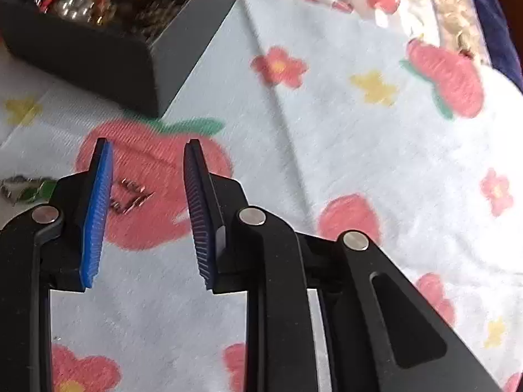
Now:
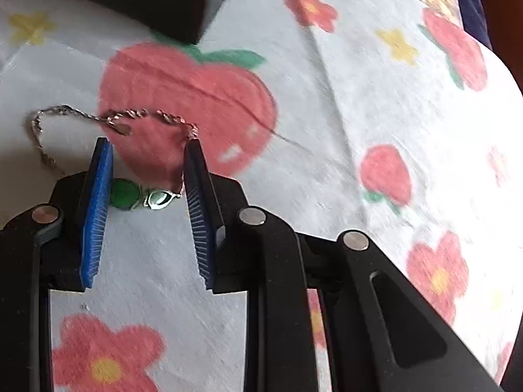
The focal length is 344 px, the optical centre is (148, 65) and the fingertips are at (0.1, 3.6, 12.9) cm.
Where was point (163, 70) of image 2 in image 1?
[128, 144]
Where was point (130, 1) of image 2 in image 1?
[100, 85]
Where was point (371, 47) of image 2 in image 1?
[341, 95]
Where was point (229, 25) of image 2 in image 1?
[193, 95]
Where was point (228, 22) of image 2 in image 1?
[193, 93]
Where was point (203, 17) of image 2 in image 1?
[157, 96]
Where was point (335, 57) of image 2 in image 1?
[300, 113]
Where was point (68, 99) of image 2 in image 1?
[50, 172]
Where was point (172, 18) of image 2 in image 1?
[134, 98]
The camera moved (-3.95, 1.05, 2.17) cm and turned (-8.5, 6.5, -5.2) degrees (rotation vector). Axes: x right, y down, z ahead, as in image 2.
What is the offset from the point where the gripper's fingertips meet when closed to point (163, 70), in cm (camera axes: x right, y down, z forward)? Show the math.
Same point in image 1: (128, 144)
Lens distortion: small
With the camera's turn undone = (128, 144) rotated by (8.5, -6.5, 5.2) degrees = (85, 89)
Disparity in x = 85 − 163 = -78 px
Pixels from centre = 85 − 148 = -63 px
Depth = (focal length × move right − pixels from centre × move ahead) ÷ disparity = (344 × (-3.95) − (-63) × 2.17) ÷ (-78) = (-1358.8 − (-136.71)) ÷ (-78) = -1222.09 ÷ (-78) = 15.7 cm
Right of the camera = (x − centre x) × depth ÷ focal length = (163 − 148) × 15.7 ÷ 344 = 0.7 cm
Down from the camera = (y − centre y) × depth ÷ focal length = (70 − 65) × 15.7 ÷ 344 = 0.2 cm
From the fingertips = (right, down, depth) − fingertips = (0.7, 0.2, 15.7) − (0.1, 3.6, 12.9) = (0.6, -3.4, 2.8) cm
Would the fingertips close on that exact spot? no
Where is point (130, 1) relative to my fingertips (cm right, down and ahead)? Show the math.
Same point in image 1: (100, 85)
Lens distortion: small
With the camera's turn undone = (100, 85) rotated by (8.5, -6.5, 5.2) degrees = (60, 27)
Disparity in x = 60 − 130 = -70 px
Pixels from centre = 60 − 148 = -88 px
Depth = (focal length × move right − pixels from centre × move ahead) ÷ disparity = (344 × (-3.95) − (-88) × 2.17) ÷ (-70) = (-1358.8 − (-190.96)) ÷ (-70) = -1167.84 ÷ (-70) = 16.7 cm
Right of the camera = (x − centre x) × depth ÷ focal length = (130 − 148) × 16.7 ÷ 344 = -0.9 cm
Down from the camera = (y − centre y) × depth ÷ focal length = (1 − 65) × 16.7 ÷ 344 = -3.1 cm
From the fingertips = (right, down, depth) − fingertips = (-0.9, -3.1, 16.7) − (0.1, 3.6, 12.9) = (-1.0, -6.7, 3.8) cm
Would the fingertips close on that exact spot? no
